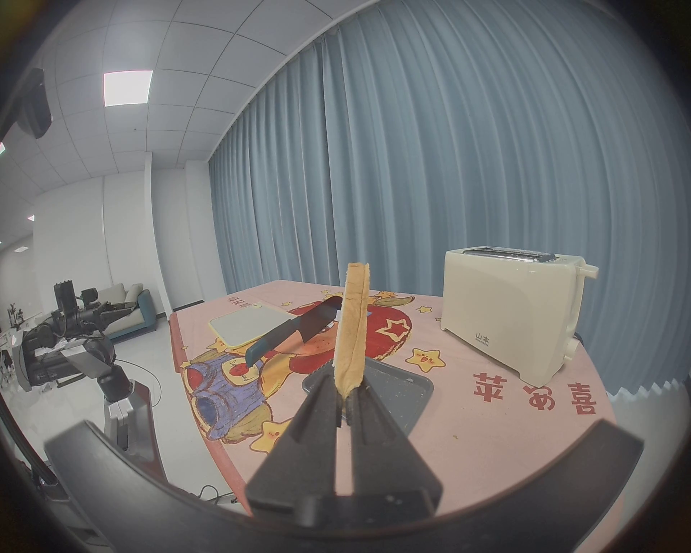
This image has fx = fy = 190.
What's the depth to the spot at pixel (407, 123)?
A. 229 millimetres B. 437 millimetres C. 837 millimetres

C. 837 millimetres

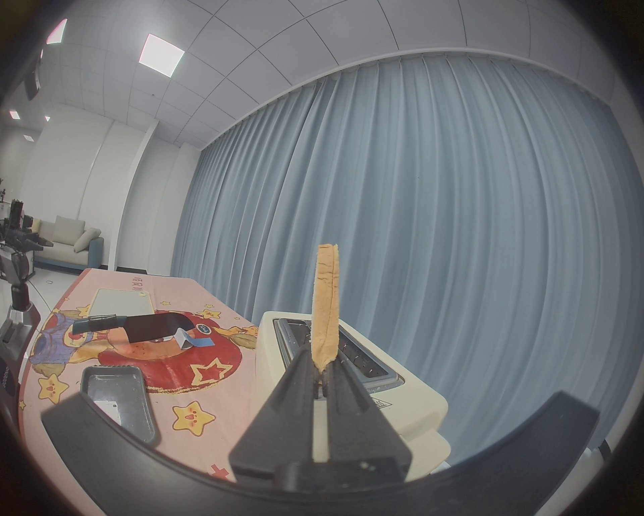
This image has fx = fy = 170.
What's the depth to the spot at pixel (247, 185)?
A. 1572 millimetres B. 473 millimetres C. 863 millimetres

A. 1572 millimetres

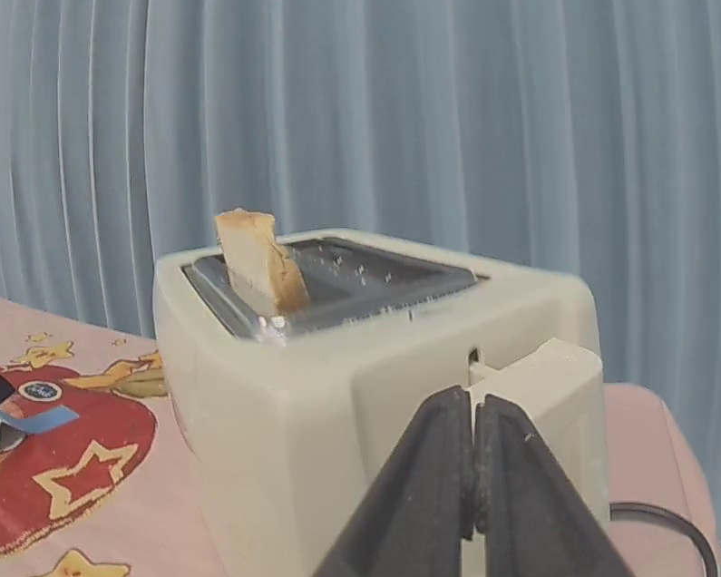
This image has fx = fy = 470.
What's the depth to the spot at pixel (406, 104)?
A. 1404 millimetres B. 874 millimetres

B. 874 millimetres

